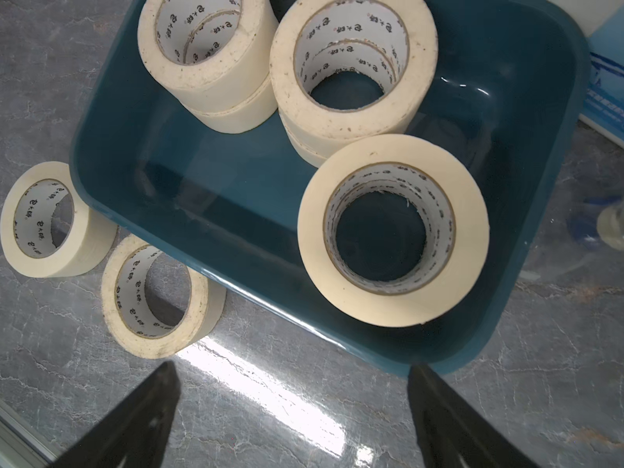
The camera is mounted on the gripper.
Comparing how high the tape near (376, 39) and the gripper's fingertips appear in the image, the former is higher.
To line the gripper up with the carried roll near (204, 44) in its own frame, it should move 3.5 in to the left and 4.9 in up.
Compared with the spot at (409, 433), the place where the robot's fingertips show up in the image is higher.
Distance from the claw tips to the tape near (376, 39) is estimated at 9.3 in.
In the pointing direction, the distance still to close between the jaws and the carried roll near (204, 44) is 10.0 in.
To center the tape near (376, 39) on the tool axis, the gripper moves 2.7 in to the right and 4.7 in up.
